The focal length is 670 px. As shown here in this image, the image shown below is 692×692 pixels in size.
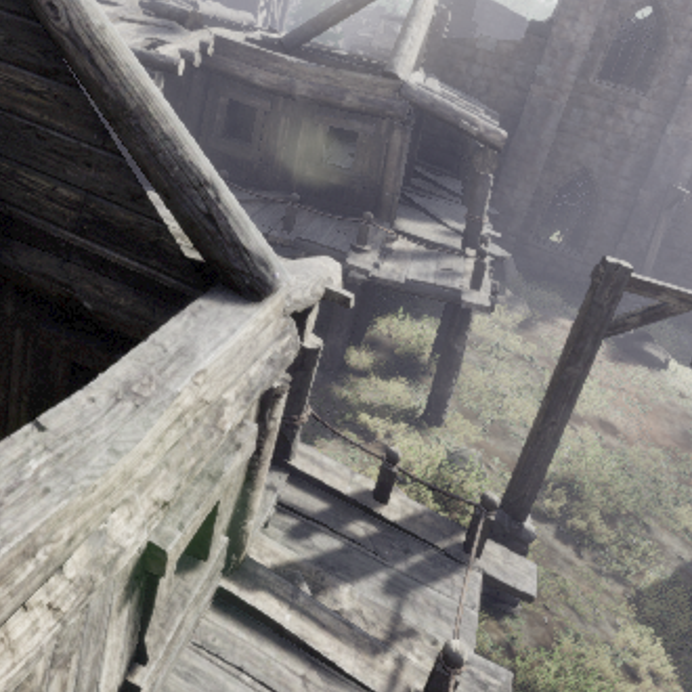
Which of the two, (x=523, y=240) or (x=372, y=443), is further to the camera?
(x=523, y=240)

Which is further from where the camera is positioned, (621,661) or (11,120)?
(621,661)

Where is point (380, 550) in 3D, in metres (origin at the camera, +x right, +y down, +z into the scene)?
(0.32, 2.14, 7.87)

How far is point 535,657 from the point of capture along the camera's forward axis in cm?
908

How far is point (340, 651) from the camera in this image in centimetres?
636

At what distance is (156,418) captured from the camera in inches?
130

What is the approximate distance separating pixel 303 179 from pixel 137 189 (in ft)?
34.7

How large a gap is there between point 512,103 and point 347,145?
6287mm

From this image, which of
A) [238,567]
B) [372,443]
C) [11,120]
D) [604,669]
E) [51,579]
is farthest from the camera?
[372,443]

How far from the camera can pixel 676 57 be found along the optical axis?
73.8ft

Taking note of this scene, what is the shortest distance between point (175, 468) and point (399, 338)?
13396 millimetres

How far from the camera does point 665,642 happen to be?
10813 mm

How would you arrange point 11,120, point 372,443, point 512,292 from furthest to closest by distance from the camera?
point 512,292, point 372,443, point 11,120

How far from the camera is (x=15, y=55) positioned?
4465 millimetres

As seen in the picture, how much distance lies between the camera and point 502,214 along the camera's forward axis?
2492 cm

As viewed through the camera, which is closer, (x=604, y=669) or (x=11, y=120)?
(x=11, y=120)

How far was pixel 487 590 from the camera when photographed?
31.6ft

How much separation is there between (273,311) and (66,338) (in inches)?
72.6

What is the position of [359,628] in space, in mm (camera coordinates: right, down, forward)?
(74, 2471, 6649)

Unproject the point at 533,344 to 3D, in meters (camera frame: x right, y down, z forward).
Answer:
(4.75, -0.20, 18.18)

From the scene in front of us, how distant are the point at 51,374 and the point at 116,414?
281cm

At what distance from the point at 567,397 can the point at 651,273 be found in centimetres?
1909

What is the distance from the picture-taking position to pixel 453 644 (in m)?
5.93
